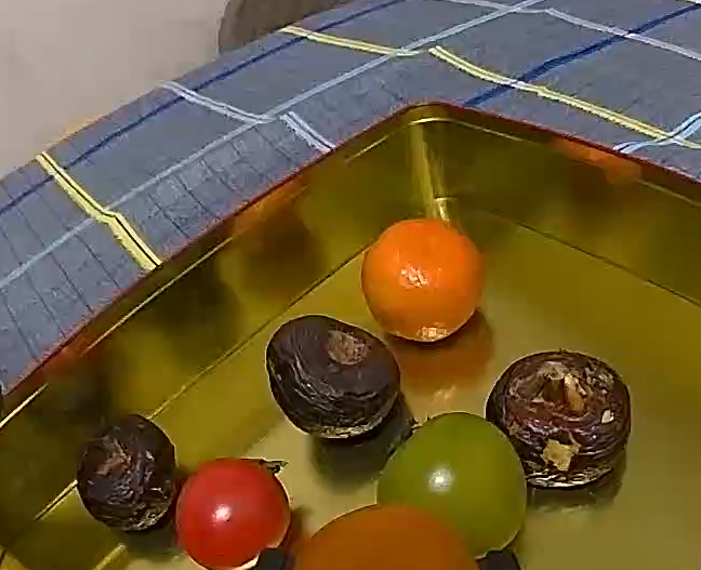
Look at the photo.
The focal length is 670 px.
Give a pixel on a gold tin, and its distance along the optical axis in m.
(660, 204), 0.198 metres

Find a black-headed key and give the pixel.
There isn't a black-headed key in this view.

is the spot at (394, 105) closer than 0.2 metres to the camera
Nope.

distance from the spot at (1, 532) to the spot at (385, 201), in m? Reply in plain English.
About 0.190 metres apart.

